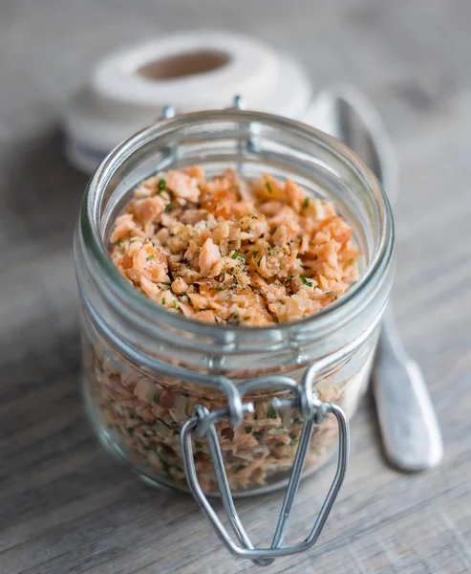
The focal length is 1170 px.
Prompt: Estimate the distance between the camera and the metal clamp lever.
Response: 0.296 metres

Prompt: Edge to edge, how wide is the glass jar?
Response: 0.083 metres

Prompt: which one closer to camera, the metal spoon or the glass jar?
Response: the glass jar

Prompt: Would you mind estimating how wide the metal clamp lever is?
Response: 0.043 metres

